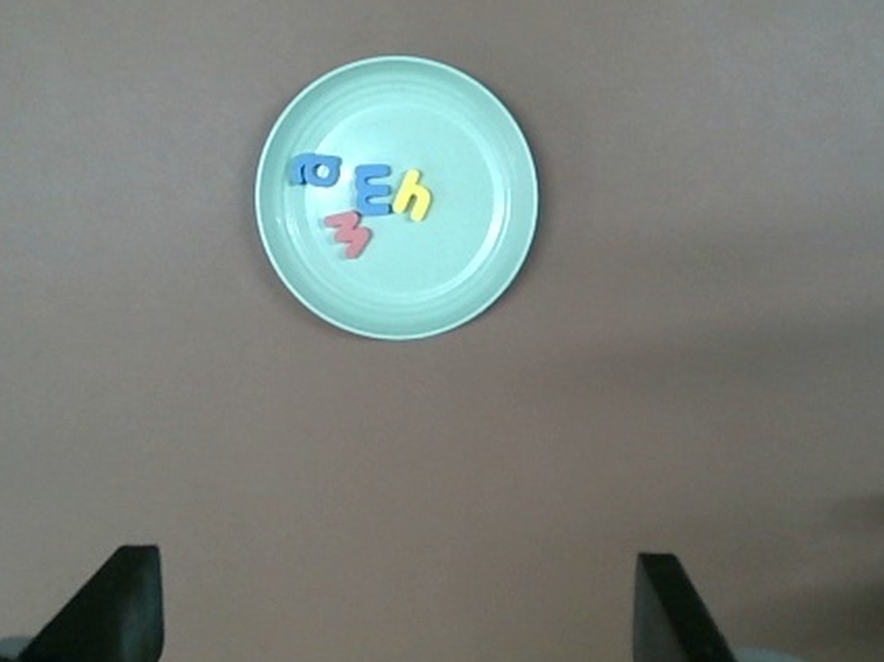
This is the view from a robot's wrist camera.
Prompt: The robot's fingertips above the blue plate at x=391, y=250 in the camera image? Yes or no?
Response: No

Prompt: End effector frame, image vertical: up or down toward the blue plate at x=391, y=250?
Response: up

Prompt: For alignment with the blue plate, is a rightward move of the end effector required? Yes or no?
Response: No

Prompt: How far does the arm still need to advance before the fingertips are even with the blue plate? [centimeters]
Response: 43.4

